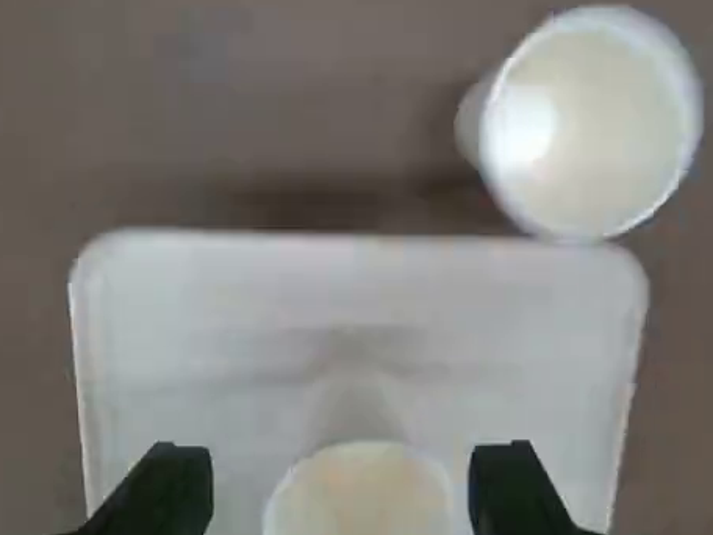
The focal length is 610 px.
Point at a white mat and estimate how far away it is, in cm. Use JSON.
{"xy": [191, 385], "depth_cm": 32.2}
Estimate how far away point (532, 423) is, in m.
0.348
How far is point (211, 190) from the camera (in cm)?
30.0
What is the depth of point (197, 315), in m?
0.313
